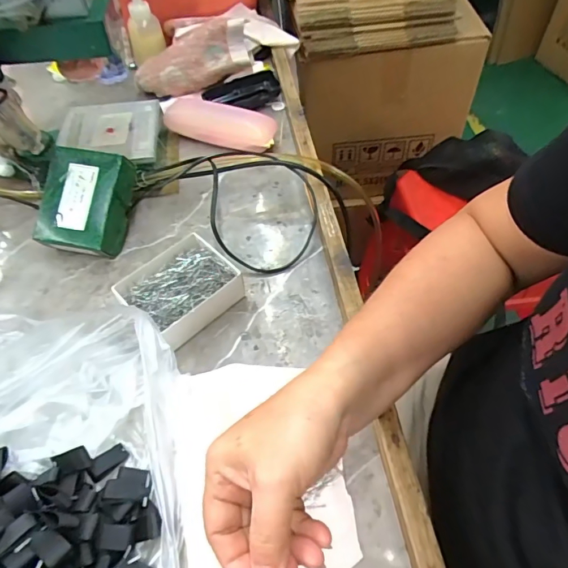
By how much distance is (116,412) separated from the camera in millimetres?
374

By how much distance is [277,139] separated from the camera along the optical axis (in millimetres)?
591

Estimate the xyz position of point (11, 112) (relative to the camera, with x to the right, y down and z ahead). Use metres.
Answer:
(-0.274, -0.172, 0.451)

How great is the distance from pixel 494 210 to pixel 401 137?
0.569 meters

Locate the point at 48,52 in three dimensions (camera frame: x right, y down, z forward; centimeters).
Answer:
(-23.0, -22.6, 43.8)

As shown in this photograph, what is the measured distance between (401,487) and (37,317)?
373 mm

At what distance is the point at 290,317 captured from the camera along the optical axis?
1.465ft

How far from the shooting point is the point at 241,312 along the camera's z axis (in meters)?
0.455

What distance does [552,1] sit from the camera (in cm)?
156.7

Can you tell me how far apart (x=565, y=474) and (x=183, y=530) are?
25.6 centimetres

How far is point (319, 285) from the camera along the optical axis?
469 mm

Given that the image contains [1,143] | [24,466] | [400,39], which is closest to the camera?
[24,466]

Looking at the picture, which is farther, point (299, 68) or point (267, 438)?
point (299, 68)

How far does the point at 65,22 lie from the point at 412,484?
49.9cm

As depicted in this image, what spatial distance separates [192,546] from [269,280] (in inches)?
9.80

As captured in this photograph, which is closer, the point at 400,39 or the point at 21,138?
the point at 21,138

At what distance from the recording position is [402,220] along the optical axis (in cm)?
72.8

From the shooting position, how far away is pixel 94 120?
0.564 m

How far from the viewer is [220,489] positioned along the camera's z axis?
248mm

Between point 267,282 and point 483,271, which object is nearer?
point 483,271

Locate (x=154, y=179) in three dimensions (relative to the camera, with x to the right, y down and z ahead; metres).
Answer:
(-0.151, -0.123, 0.524)

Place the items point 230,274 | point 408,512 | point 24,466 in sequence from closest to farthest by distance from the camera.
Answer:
point 408,512 < point 24,466 < point 230,274

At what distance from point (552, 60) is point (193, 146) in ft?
5.301
